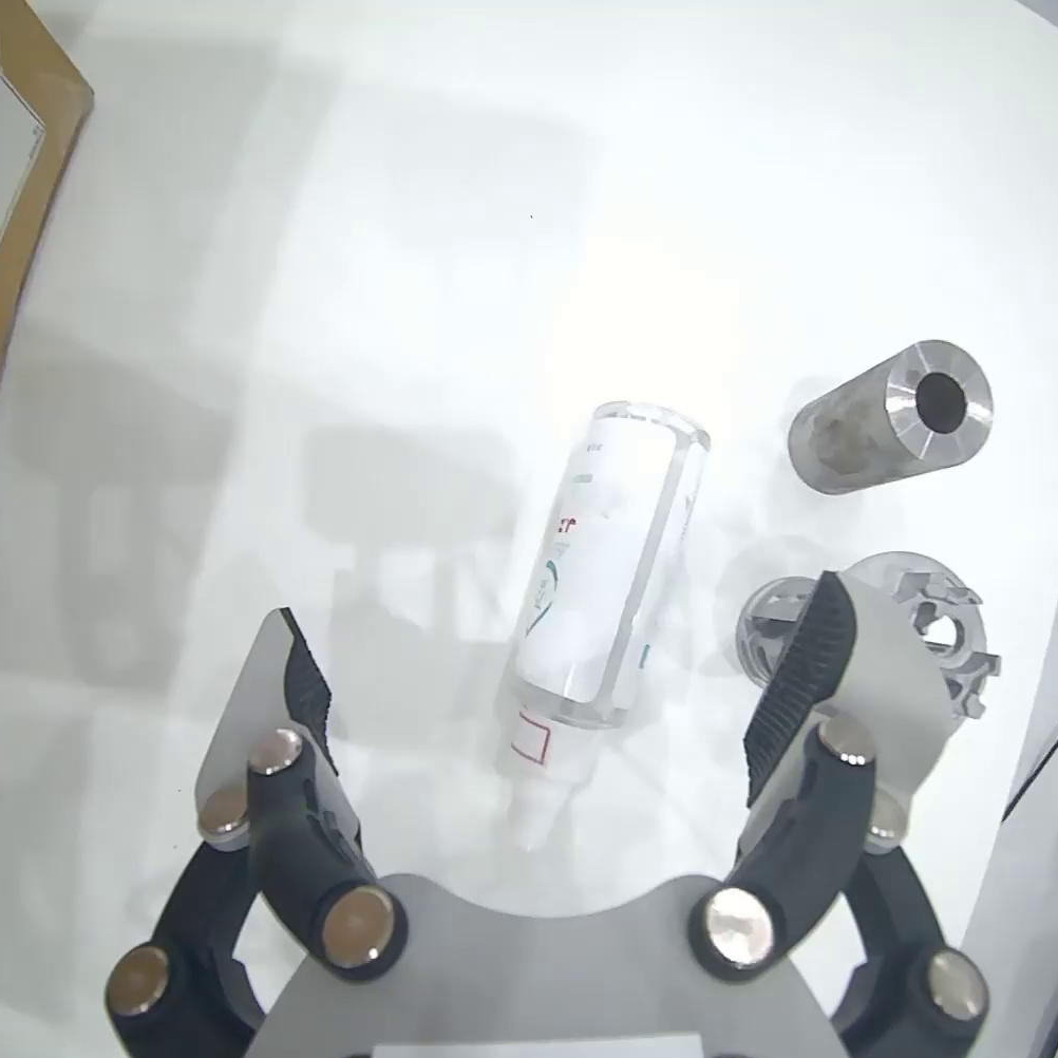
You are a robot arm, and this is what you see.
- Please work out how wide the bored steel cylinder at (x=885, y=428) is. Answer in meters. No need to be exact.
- 0.04 m.
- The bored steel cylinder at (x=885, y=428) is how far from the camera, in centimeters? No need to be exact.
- 14 cm.
